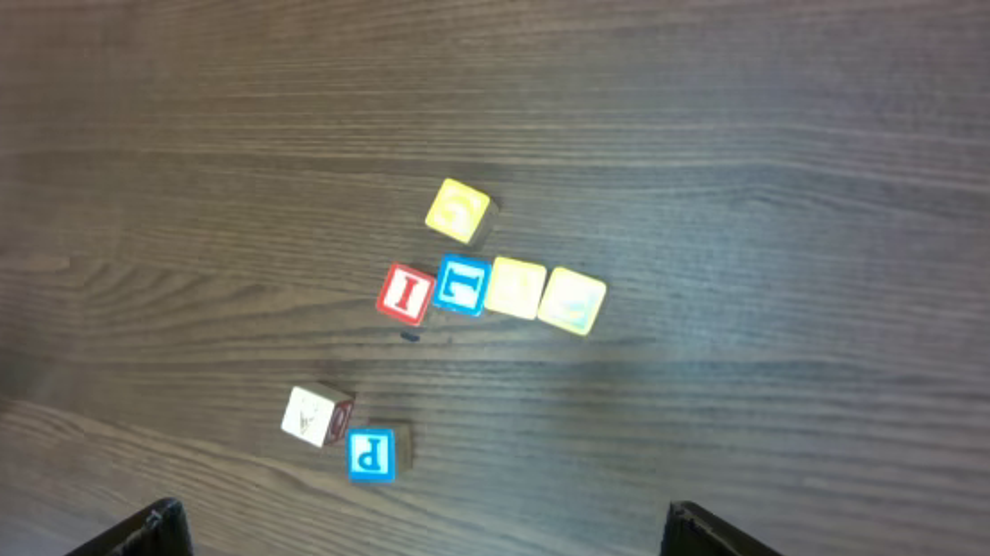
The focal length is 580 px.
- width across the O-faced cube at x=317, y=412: 0.037 m.
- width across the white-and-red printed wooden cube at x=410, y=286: 0.028 m.
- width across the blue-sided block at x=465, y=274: 0.028 m.
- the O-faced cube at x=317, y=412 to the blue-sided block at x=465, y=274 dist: 0.124 m.
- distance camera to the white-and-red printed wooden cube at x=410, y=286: 0.340 m.
